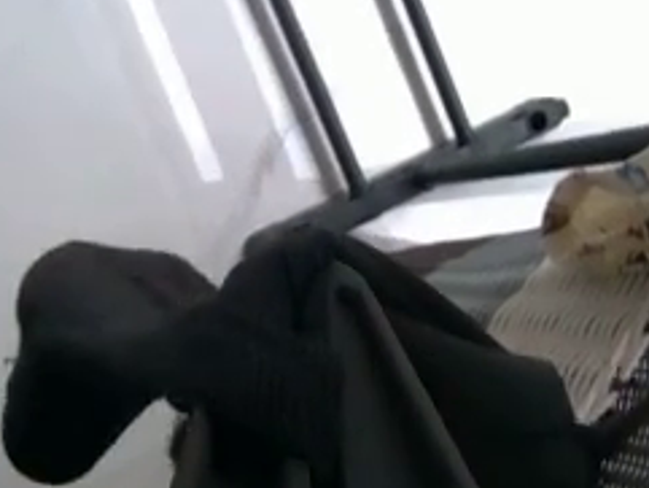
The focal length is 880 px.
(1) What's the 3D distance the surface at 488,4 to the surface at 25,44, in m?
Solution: ~0.526 m
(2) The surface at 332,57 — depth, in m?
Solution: About 0.953 m.
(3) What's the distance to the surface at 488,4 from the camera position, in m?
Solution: Maybe 1.040 m.
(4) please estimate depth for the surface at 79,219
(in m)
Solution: That's 0.834 m.
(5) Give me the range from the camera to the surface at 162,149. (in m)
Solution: Roughly 0.872 m.
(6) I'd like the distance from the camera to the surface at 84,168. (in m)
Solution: 0.836 m.
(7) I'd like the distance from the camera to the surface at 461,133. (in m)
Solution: Maybe 0.997 m.
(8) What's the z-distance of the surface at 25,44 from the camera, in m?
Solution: Looks like 0.811 m.
